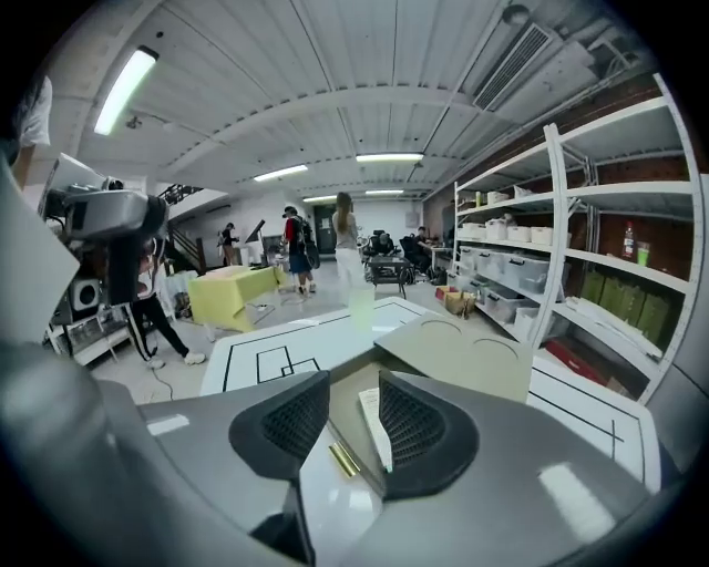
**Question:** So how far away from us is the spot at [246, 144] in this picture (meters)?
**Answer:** about 2.11 m

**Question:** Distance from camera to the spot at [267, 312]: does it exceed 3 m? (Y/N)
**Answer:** N

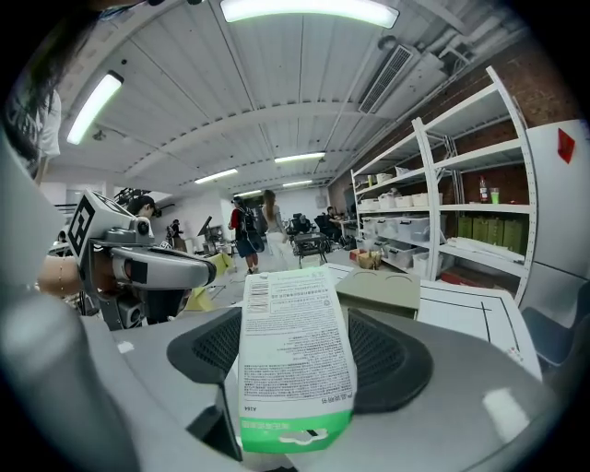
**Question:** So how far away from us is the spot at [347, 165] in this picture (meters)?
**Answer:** about 4.30 m

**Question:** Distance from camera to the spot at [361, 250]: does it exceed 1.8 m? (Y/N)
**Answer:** Y

